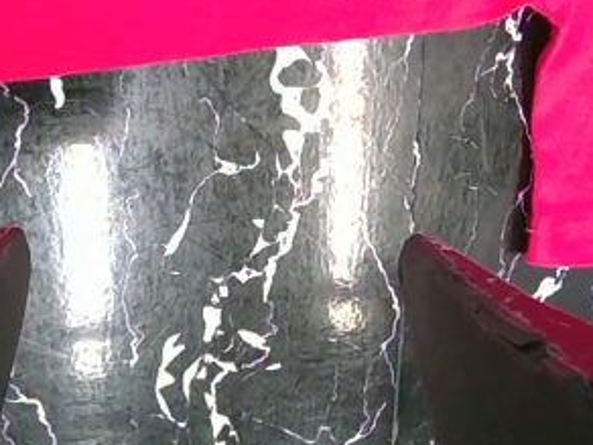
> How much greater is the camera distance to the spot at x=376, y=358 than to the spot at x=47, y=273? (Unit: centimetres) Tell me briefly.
Roughly 7.2 centimetres.
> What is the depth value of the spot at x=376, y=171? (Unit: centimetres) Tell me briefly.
I'd say 31.8 centimetres.
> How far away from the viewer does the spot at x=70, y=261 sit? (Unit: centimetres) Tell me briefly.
27.5 centimetres from the camera.
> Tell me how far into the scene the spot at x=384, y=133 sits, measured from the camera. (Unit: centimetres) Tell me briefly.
Around 31.4 centimetres.
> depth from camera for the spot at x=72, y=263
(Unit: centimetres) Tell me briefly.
27.6 centimetres or so.
